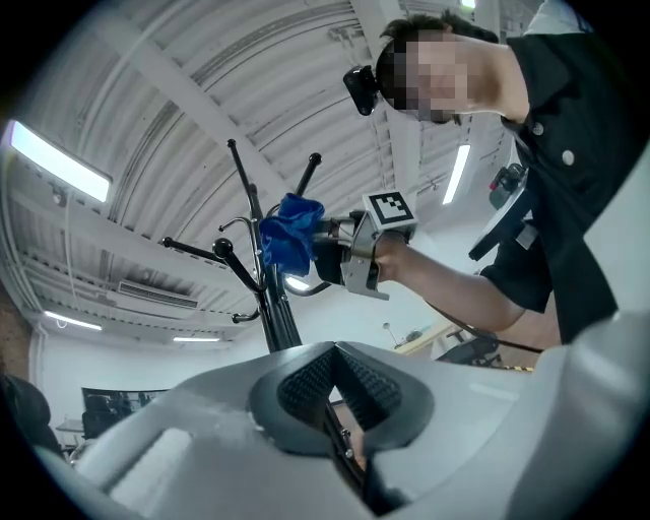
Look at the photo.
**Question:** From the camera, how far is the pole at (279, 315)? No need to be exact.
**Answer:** About 21 centimeters from the camera.

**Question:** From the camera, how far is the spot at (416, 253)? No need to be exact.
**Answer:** About 21 centimeters from the camera.

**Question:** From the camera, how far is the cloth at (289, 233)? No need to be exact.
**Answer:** About 20 centimeters from the camera.

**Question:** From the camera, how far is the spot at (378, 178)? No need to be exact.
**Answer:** About 215 centimeters from the camera.

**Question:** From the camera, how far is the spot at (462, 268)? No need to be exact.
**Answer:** About 262 centimeters from the camera.

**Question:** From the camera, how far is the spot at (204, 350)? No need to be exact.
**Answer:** About 354 centimeters from the camera.

